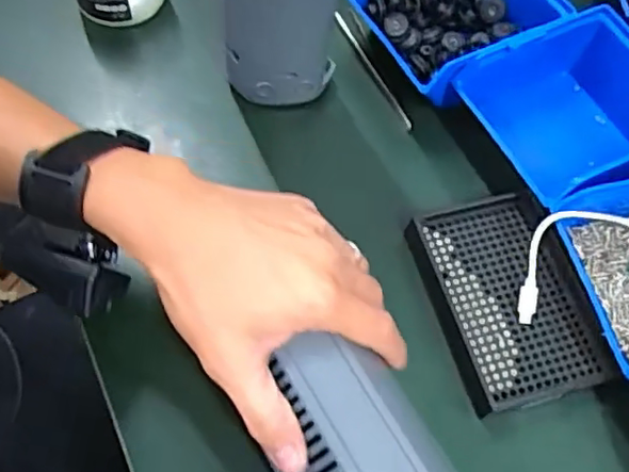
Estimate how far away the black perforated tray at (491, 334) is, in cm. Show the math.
Endpoints: (473, 202), (552, 399)
Real span ≈ 14.0 cm
Apparent span = √((552 − 473)² + (399 − 202)²) = 212 px
Focal length ≈ 640 px
Depth = focal length × real span ÷ apparent span = 640 × 14.0 ÷ 212 = 42.3 cm
